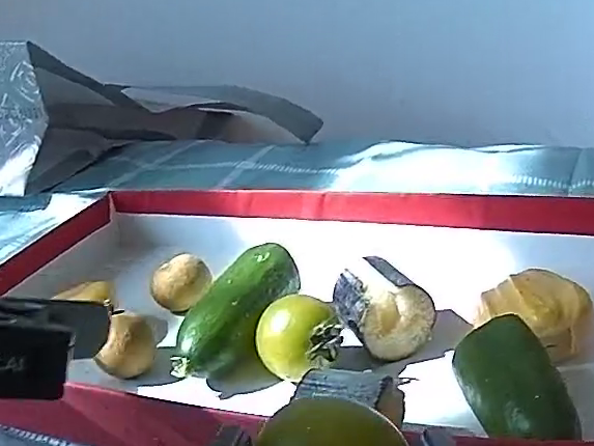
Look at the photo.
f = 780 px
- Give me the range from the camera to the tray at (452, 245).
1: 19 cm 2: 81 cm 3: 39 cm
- 3
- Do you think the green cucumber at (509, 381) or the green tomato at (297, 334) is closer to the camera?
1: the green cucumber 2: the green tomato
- 1
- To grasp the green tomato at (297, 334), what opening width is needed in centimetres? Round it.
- 3 cm
